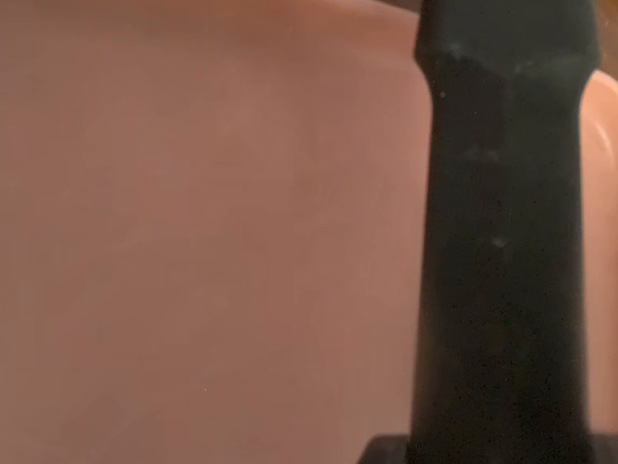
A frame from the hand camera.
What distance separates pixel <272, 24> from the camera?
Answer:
Pixel <272, 24> sits about 0.125 m away.
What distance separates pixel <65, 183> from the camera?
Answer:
Pixel <65, 183> sits about 0.110 m away.
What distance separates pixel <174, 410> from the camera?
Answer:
Pixel <174, 410> sits about 0.123 m away.
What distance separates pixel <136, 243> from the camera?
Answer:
Pixel <136, 243> sits about 0.116 m away.
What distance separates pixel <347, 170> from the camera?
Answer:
Pixel <347, 170> sits about 0.138 m away.
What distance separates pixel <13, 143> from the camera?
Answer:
Pixel <13, 143> sits about 0.106 m away.
